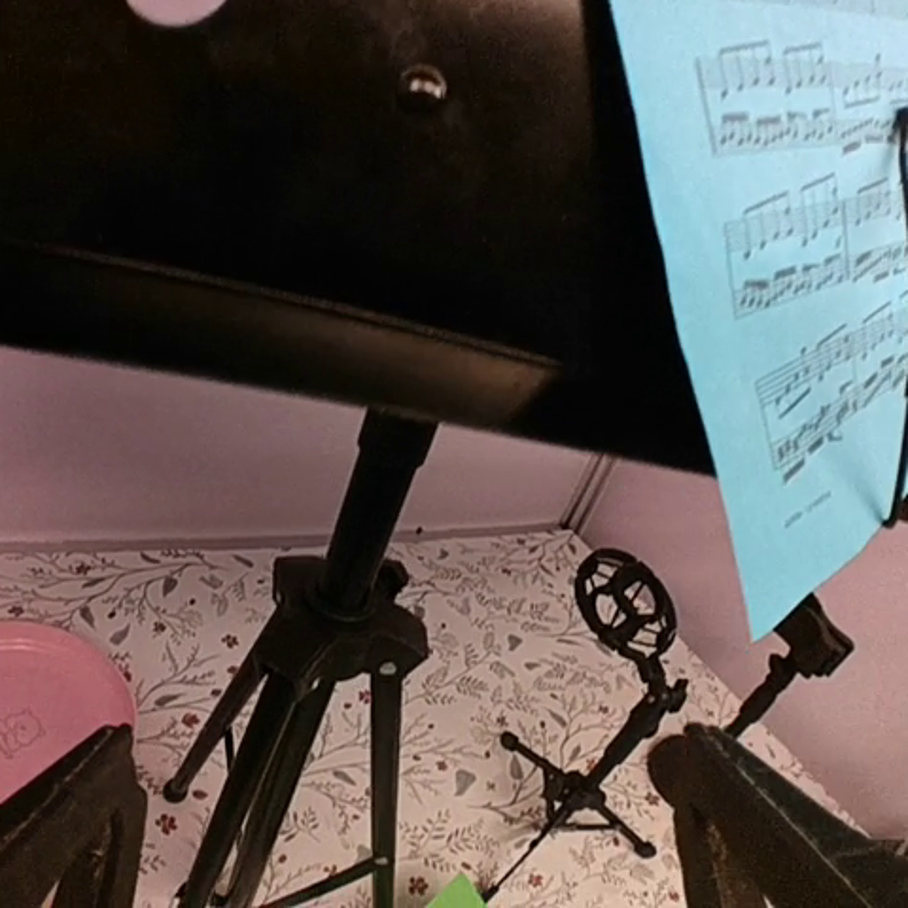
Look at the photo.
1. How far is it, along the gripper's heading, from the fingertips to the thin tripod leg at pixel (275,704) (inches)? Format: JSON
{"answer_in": 3.5}
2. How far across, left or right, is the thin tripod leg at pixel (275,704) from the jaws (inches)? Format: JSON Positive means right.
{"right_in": -1.8}
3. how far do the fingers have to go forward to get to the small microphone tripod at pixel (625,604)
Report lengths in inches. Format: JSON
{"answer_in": 11.5}
